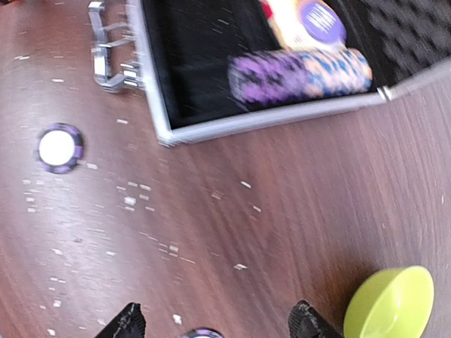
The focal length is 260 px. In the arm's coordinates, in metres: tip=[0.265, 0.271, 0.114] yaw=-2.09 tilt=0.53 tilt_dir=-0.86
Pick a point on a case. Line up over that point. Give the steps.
Case: pixel (185, 39)
Where the gripper would land: (192, 260)
Error right in the image ≈ -0.007 m
Error up in the image ≈ 0.181 m
Image right, in the arm's axes = (cos(yaw), sin(yaw)) = (cos(-2.09), sin(-2.09)) = (-0.496, -0.868)
Image up, in the arm's axes = (-sin(yaw), cos(yaw)) = (0.868, -0.496)
Move = error right × image right + error up × image up = -0.007 × (-0.496, -0.868) + 0.181 × (0.868, -0.496) = (0.161, -0.084) m
New position = tip + move = (0.265, 0.271) + (0.161, -0.084) = (0.426, 0.187) m
Distance to move = √(0.161² + (-0.084)²) = 0.182 m
Lined up before moving (within 0.02 m)? 0.182 ≥ 0.02, so no
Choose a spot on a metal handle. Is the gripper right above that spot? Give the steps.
Metal handle: pixel (113, 83)
Where the gripper would land: (192, 260)
Error right in the image ≈ -0.060 m
Error up in the image ≈ 0.134 m
Image right, in the arm's axes = (cos(yaw), sin(yaw)) = (cos(-2.09), sin(-2.09)) = (-0.496, -0.868)
Image up, in the arm's axes = (-sin(yaw), cos(yaw)) = (0.868, -0.496)
Move = error right × image right + error up × image up = -0.060 × (-0.496, -0.868) + 0.134 × (0.868, -0.496) = (0.146, -0.014) m
New position = tip + move = (0.265, 0.271) + (0.146, -0.014) = (0.411, 0.257) m
Distance to move = √(0.146² + (-0.014)²) = 0.147 m
Lined up (within 0.02 m)? 0.147 ≥ 0.02, so no
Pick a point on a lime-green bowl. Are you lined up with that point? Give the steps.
Lime-green bowl: pixel (388, 311)
Where the gripper would land: (192, 260)
Error right in the image ≈ 0.210 m
Error up in the image ≈ -0.084 m
Image right, in the arm's axes = (cos(yaw), sin(yaw)) = (cos(-2.09), sin(-2.09)) = (-0.496, -0.868)
Image up, in the arm's axes = (-sin(yaw), cos(yaw)) = (0.868, -0.496)
Move = error right × image right + error up × image up = 0.210 × (-0.496, -0.868) + (-0.084) × (0.868, -0.496) = (-0.177, -0.141) m
New position = tip + move = (0.265, 0.271) + (-0.177, -0.141) = (0.088, 0.130) m
Distance to move = √((-0.177)² + (-0.141)²) = 0.226 m
Lined up (within 0.02 m)? 0.226 ≥ 0.02, so no
